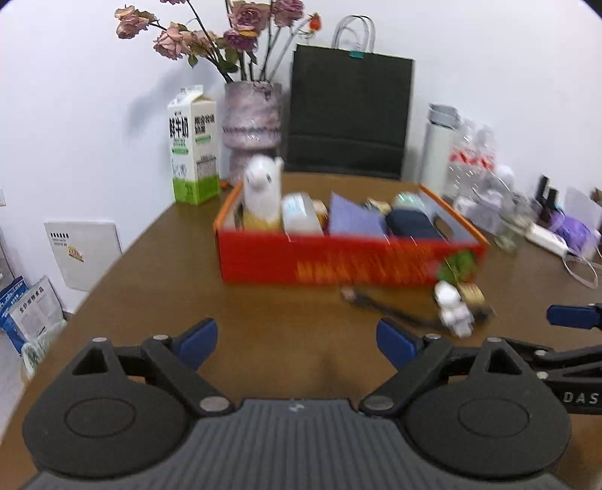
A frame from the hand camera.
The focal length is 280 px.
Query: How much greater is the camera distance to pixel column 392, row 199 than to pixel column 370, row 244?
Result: approx. 20.7 centimetres
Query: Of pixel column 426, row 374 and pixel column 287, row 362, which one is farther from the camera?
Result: pixel column 287, row 362
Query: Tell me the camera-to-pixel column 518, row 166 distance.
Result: approx. 62.3 centimetres
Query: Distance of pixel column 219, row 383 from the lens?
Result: approx. 20.3 centimetres
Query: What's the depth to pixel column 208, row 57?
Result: approx. 44.1 centimetres
